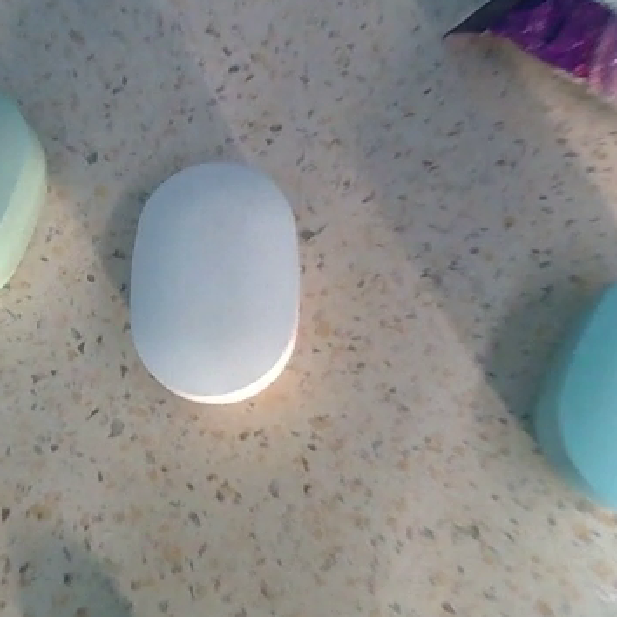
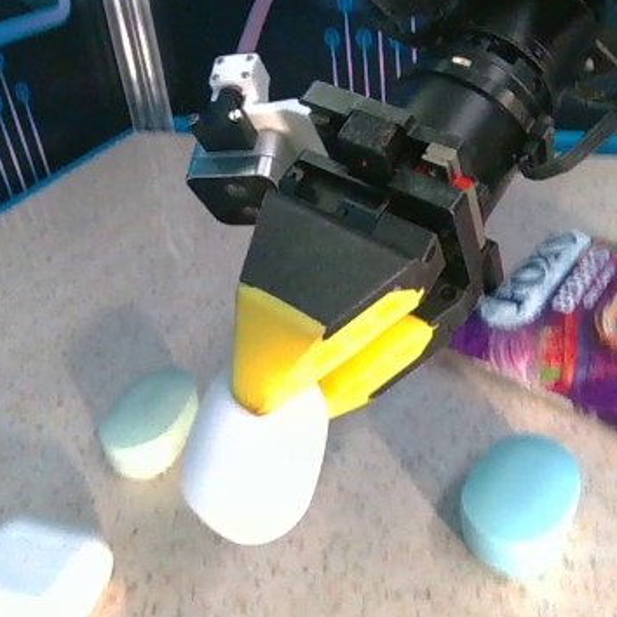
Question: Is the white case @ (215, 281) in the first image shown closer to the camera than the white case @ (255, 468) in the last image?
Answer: yes

